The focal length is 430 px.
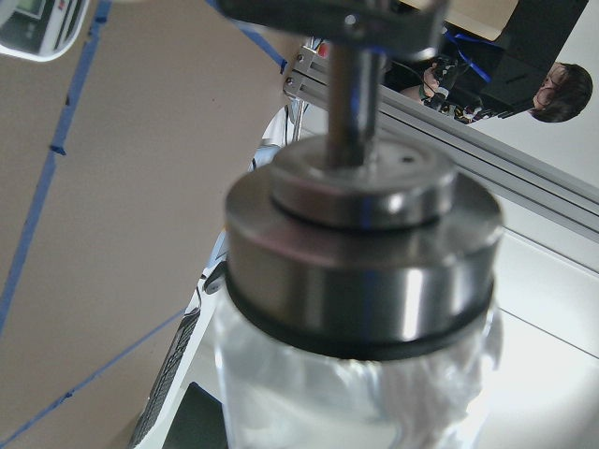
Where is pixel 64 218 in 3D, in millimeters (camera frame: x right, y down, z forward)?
(-161, -3, 295)

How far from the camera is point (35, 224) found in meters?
0.27

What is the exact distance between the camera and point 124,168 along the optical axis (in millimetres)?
334

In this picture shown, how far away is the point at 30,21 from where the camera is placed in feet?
0.57

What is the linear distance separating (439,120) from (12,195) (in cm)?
48.5

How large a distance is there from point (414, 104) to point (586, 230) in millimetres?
279

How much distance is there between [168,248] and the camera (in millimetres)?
505

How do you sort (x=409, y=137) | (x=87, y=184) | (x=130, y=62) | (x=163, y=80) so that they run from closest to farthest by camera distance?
(x=130, y=62) → (x=87, y=184) → (x=163, y=80) → (x=409, y=137)

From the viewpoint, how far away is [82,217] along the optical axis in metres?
0.32

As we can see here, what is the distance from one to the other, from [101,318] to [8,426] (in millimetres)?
112

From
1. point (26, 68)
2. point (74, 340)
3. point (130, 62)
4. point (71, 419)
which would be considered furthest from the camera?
point (71, 419)

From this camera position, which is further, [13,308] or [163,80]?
[163,80]

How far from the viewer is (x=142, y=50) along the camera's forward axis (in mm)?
286

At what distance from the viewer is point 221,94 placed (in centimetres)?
43.4

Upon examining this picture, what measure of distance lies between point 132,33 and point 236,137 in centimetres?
27.1

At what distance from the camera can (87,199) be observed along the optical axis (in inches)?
12.18

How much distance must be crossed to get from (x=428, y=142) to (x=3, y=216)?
18.32 inches

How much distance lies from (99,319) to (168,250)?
0.371 ft

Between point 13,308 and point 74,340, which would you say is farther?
point 74,340

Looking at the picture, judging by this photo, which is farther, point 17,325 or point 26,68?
point 17,325

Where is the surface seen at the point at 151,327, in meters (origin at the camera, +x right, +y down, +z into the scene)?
(-0.203, 0.142, 0.587)

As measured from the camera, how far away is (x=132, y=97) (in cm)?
30.1

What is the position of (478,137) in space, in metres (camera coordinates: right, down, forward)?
(0.232, -0.111, 0.563)
